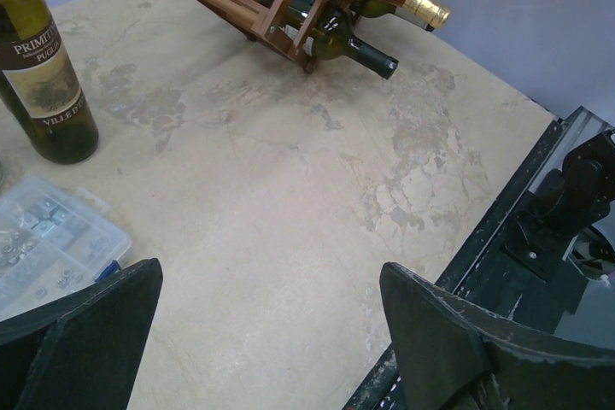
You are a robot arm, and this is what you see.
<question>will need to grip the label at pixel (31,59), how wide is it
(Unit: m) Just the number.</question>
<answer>0.06</answer>
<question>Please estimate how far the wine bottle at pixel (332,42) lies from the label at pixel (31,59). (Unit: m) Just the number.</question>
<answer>0.36</answer>
